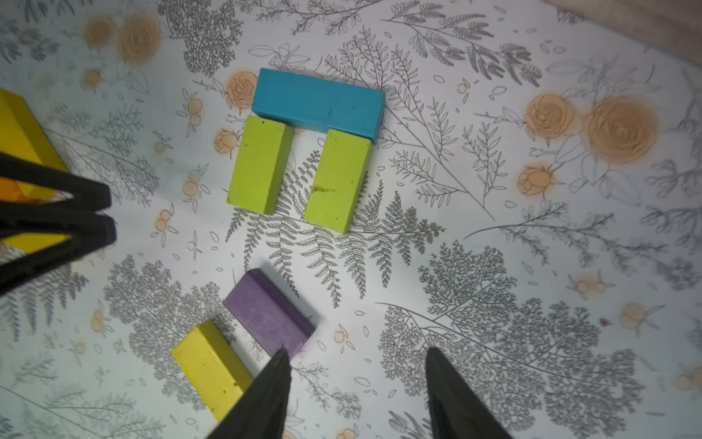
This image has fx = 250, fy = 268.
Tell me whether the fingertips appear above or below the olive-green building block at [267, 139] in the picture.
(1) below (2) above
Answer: (1) below
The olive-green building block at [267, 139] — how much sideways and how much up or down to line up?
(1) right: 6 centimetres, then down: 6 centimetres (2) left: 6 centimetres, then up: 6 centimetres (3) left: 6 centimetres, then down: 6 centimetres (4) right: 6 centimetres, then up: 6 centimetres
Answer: (2) left: 6 centimetres, then up: 6 centimetres
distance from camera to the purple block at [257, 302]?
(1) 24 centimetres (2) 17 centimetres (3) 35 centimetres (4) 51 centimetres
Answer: (2) 17 centimetres
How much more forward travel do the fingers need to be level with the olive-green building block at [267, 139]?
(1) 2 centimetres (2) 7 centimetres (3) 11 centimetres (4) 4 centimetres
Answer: (3) 11 centimetres
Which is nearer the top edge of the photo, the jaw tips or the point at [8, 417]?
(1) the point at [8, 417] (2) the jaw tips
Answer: (2) the jaw tips
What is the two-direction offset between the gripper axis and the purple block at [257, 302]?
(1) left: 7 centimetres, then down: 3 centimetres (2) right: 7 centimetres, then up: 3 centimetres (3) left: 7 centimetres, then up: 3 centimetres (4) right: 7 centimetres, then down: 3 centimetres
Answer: (1) left: 7 centimetres, then down: 3 centimetres
